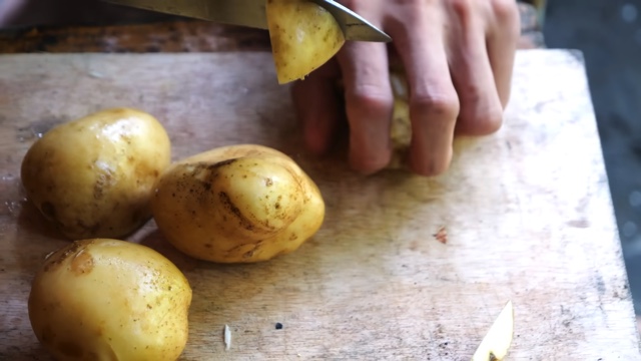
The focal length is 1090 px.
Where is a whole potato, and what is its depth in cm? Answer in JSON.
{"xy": [237, 205], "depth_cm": 45.7}
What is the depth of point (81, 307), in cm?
43.4
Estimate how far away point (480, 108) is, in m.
0.519
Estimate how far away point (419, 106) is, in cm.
50.2
